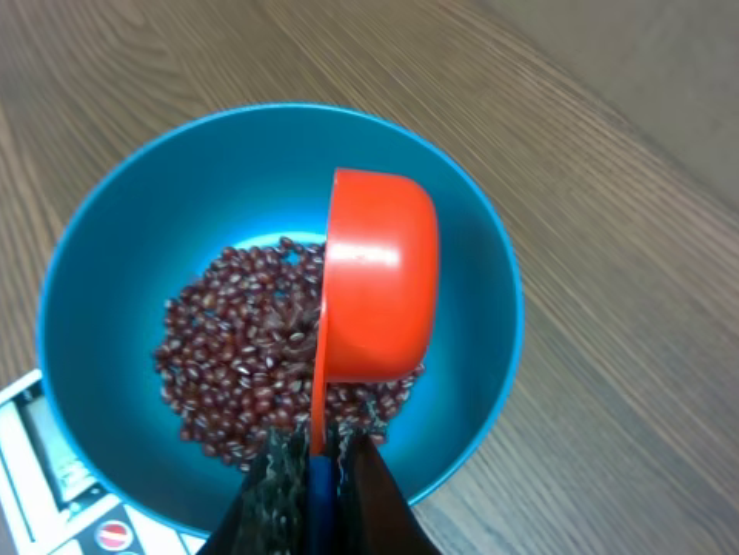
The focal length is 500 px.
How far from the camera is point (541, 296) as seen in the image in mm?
294

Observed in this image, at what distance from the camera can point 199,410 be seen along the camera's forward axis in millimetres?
204

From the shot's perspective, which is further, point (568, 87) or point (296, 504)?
point (568, 87)

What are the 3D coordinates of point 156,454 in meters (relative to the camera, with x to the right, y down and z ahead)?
(-0.079, 0.065, 0.179)

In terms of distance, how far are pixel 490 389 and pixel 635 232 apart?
0.211m

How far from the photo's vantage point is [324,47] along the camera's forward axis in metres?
0.383

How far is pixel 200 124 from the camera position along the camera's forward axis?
20.3cm

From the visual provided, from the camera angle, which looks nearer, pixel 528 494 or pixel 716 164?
pixel 528 494

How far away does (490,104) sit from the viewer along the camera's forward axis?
14.40 inches

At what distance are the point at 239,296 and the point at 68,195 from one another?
16.0 centimetres

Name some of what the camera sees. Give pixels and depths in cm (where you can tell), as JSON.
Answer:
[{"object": "beans", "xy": [225, 370], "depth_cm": 21.2}, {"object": "cup", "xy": [381, 278]}]

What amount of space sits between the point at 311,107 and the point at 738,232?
285mm

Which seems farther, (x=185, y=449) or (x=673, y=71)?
(x=673, y=71)

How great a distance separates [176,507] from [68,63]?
352mm

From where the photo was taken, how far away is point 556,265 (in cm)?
30.5

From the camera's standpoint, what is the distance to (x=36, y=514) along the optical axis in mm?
207

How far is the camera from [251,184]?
0.232 meters

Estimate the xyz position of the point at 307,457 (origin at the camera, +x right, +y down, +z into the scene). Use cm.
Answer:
(-1.0, 2.9, 7.9)
